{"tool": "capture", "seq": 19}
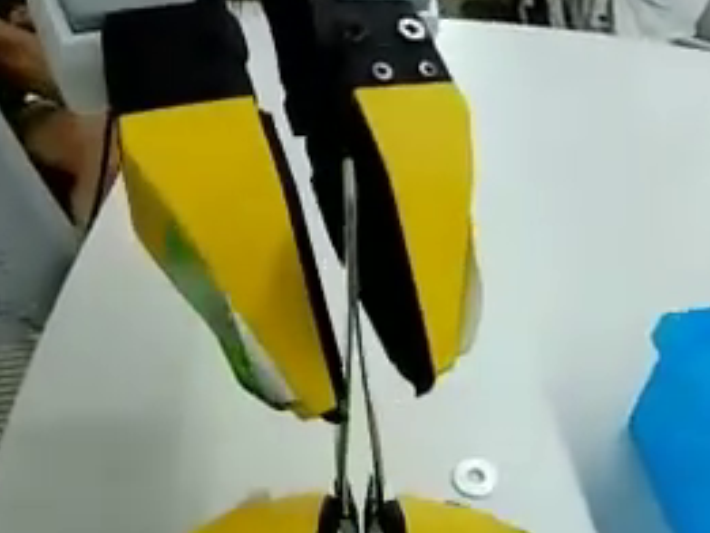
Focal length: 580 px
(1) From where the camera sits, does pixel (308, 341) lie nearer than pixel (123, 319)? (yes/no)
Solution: yes
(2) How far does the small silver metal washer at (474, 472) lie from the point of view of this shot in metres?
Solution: Looks like 0.194m.
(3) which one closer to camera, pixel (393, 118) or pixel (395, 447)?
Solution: Pixel (393, 118) is the nearer one.
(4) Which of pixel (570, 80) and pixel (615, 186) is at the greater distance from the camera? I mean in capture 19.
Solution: Farther: pixel (570, 80)
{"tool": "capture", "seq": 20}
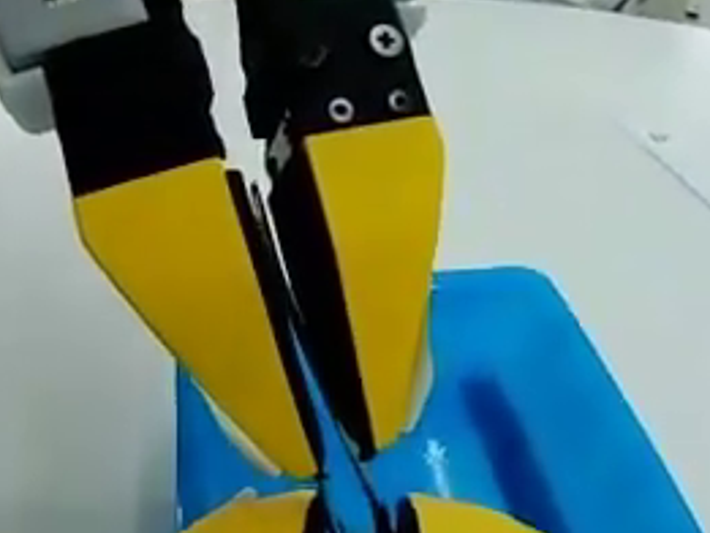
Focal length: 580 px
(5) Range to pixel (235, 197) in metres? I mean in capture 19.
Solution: 0.080m, roughly.
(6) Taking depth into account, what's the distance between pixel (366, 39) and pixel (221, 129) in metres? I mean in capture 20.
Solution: Roughly 0.323m.
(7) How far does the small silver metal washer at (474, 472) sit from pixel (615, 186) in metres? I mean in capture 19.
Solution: It comes to 0.262m.
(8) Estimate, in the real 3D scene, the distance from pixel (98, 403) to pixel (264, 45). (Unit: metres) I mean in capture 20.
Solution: They're about 0.167m apart.
